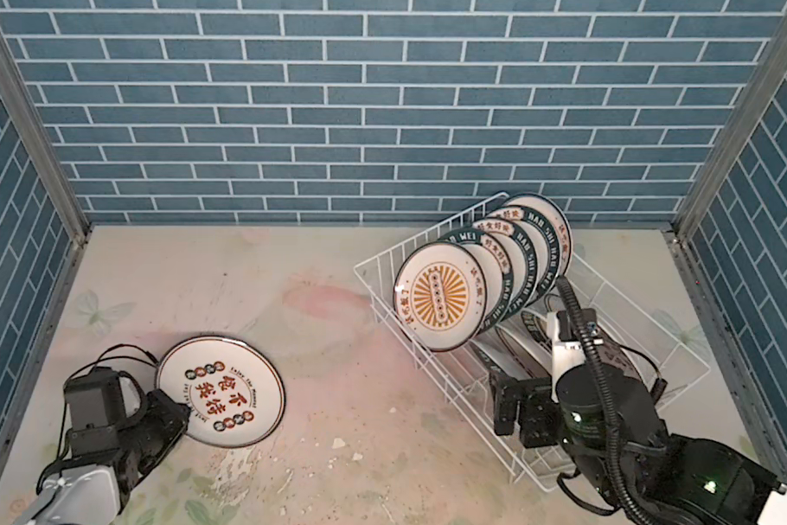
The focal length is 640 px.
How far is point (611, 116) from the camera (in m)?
1.083
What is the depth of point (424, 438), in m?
0.955
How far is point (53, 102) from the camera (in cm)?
105.9
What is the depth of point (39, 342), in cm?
112.0
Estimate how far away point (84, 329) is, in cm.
108.6
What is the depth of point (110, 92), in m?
1.041
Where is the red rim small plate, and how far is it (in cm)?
(562, 227), 102.9 cm
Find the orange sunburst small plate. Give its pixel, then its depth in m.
(441, 292), 1.036 m
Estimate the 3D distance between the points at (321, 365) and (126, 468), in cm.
41.5
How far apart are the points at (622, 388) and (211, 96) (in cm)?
80.5
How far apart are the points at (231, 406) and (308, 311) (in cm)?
23.1
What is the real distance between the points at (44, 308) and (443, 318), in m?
0.722
